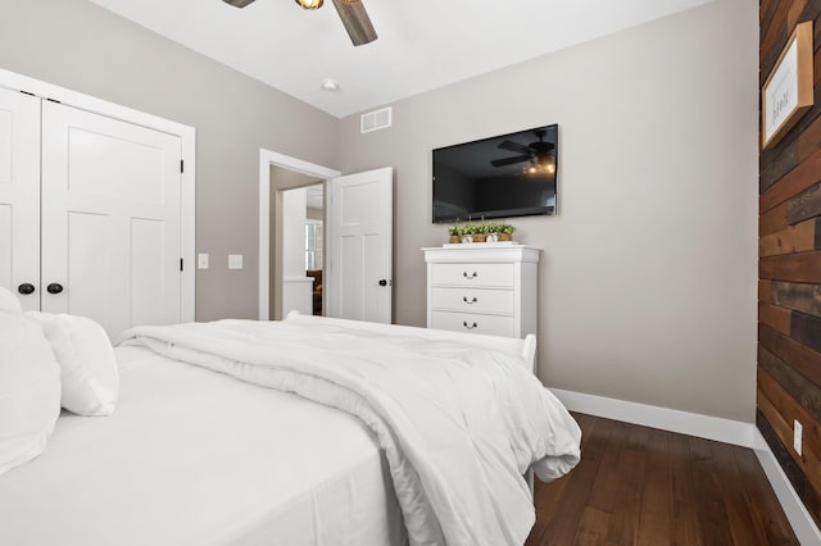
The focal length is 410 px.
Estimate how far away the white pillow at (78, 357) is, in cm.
94.1
